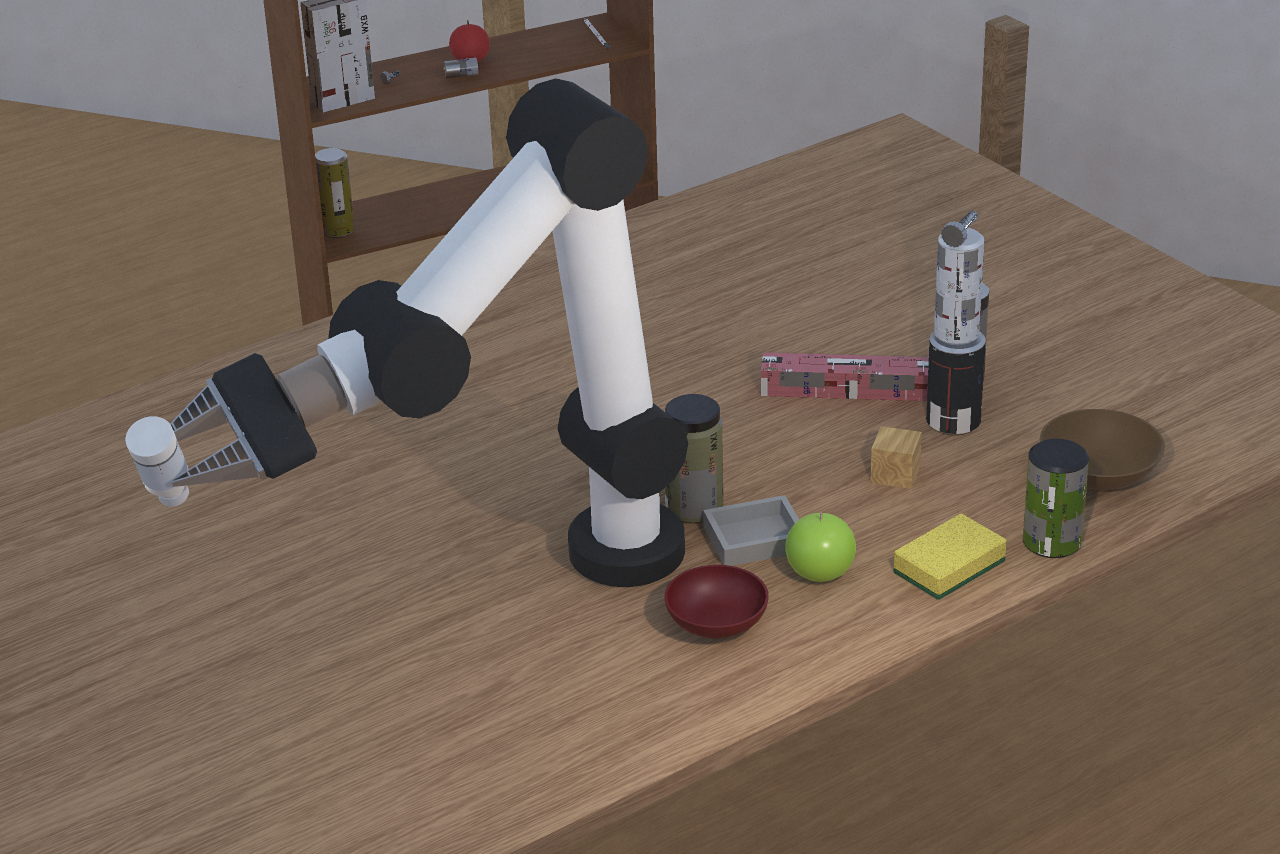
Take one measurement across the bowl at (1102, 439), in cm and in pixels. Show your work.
True size ~ 11.4 cm
Opposite edges: (1073, 411), (1141, 477)
Apparent size = sqrt((1141 - 1073)**2 + (477 - 411)**2) = 95 px
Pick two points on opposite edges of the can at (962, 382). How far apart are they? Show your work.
True size ~ 6.4 cm
Opposite edges: (928, 381), (982, 384)
Apparent size = sqrt((982 - 928)**2 + (384 - 381)**2) = 54 px
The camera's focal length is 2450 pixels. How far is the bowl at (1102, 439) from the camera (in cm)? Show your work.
Depth = focal length * true size / apparent size = 2450 * 11.4 / 95 = 294.0 cm
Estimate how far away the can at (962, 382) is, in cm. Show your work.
Depth = focal length * true size / apparent size = 2450 * 6.4 / 54 = 290.4 cm
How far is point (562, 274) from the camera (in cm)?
252.8
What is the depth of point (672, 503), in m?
2.799
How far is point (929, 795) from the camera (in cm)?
373.8
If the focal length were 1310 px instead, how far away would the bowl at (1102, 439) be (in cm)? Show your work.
Depth = focal length * true size / apparent size = 1310 * 11.4 / 95 = 157.2 cm
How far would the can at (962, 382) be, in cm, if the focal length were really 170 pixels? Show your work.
Depth = focal length * true size / apparent size = 170 * 6.4 / 54 = 20.1 cm
